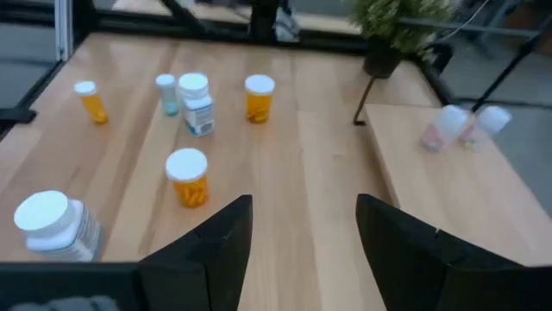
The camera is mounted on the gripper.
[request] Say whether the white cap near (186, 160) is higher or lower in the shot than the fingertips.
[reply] higher
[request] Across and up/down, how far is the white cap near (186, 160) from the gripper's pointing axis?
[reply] left 11.2cm / down 5.8cm
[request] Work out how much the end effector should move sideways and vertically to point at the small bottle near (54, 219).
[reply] left 20.0cm / down 7.7cm
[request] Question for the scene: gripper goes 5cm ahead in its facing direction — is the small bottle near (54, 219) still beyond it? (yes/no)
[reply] yes
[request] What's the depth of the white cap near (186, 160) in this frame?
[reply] about 31.1cm
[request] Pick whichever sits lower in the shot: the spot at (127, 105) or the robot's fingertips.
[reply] the robot's fingertips
